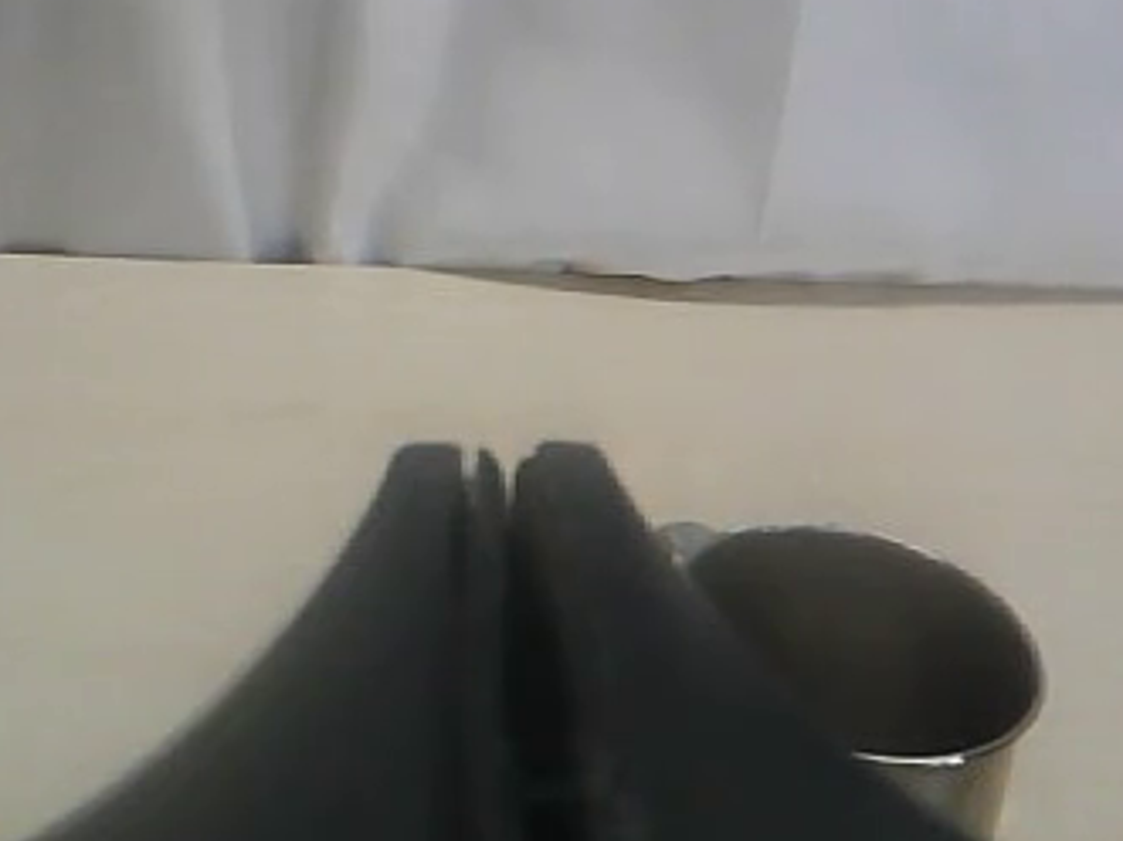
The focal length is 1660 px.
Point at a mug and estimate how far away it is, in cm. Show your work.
Location: (890, 646)
Edges: (727, 534), (1014, 739)
Size in the image = √((1014 − 727)² + (739 − 534)²) = 353 px
Real size ≈ 8.0 cm
Depth = focal length × real size / size in the image = 1660 × 8.0 / 353 = 37.6 cm
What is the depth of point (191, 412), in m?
0.60
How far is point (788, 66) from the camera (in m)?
0.69
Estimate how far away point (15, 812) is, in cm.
41.3
